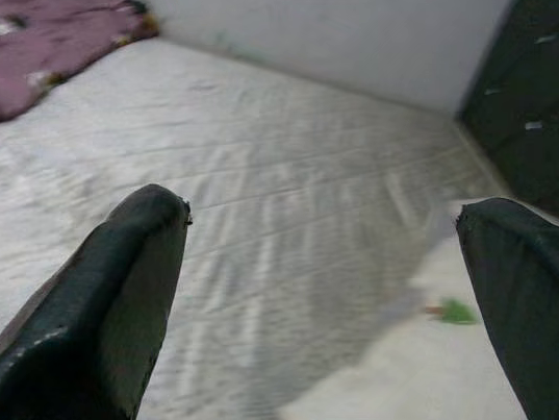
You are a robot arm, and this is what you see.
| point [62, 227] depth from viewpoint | 0.603 metres |
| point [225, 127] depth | 0.961 metres |
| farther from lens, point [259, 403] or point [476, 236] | point [259, 403] |
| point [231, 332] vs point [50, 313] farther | point [231, 332] |
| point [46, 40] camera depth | 1.066 metres |
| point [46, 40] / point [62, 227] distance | 0.704 metres |
